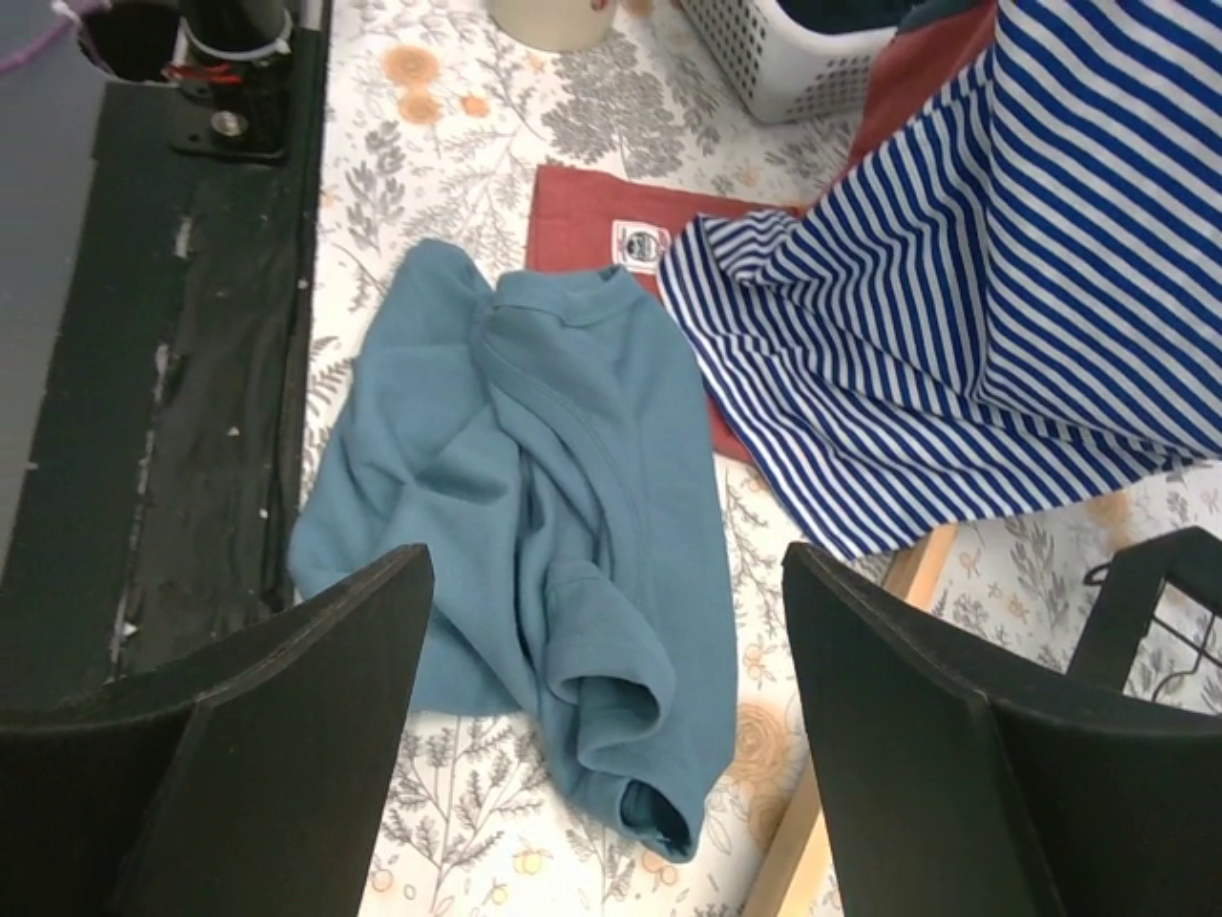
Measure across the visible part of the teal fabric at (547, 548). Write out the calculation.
Actual span ≈ 25.4 cm
Edge pixels: (486, 714), (644, 291)
Span in the image = √((644 − 486)² + (714 − 291)²) = 452 px
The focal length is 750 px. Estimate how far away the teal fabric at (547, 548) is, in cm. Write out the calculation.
Distance from the camera = focal length × actual span ÷ span in the image = 750 × 25.4 ÷ 452 = 42.1 cm
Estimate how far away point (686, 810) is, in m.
0.337
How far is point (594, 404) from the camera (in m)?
0.400
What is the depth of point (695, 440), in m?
0.441
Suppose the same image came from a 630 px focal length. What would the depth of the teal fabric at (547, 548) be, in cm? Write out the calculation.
Distance from the camera = focal length × actual span ÷ span in the image = 630 × 25.4 ÷ 452 = 35.4 cm
